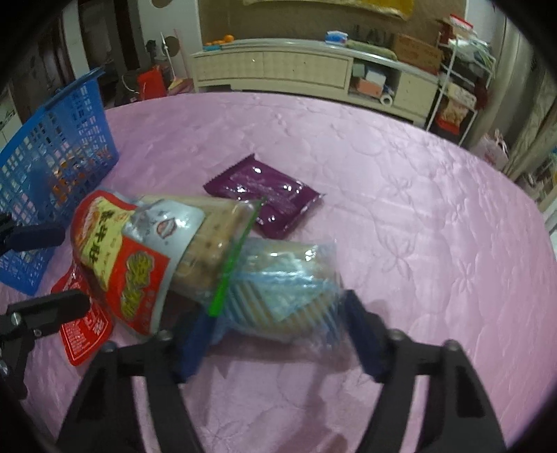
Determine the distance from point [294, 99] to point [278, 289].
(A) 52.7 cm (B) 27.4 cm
B
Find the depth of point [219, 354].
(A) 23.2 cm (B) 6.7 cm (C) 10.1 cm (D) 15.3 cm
C
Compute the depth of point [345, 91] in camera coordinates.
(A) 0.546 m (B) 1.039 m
B
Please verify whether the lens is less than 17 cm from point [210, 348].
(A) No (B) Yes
B
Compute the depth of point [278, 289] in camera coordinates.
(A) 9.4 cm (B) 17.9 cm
A
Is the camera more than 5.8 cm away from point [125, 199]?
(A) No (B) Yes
B
